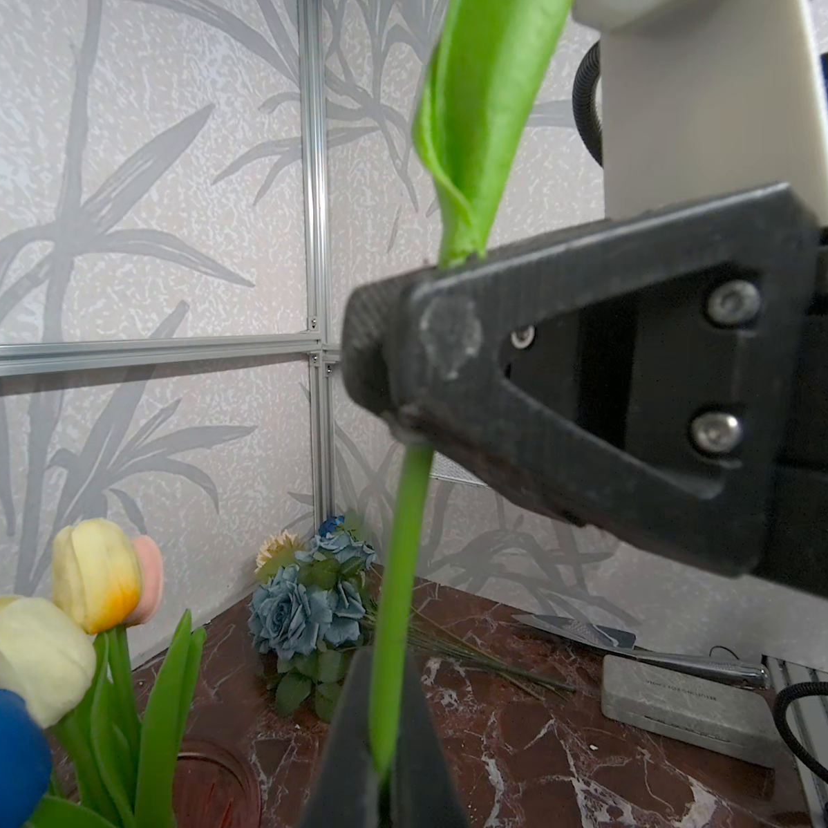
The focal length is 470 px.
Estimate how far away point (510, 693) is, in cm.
56.5
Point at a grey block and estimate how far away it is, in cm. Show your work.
Location: (717, 717)
Opposite edges: (683, 741), (703, 679)
Size in the image = √((703 - 683)² + (741 - 679)²) = 65 px
Physical size ≈ 6.9 cm
Distance from the camera = focal length · physical size / size in the image = 470 · 6.9 / 65 = 49.9 cm
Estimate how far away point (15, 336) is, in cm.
50.8
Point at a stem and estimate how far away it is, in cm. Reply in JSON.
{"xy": [399, 570], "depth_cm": 7.0}
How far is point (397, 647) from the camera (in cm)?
7.2
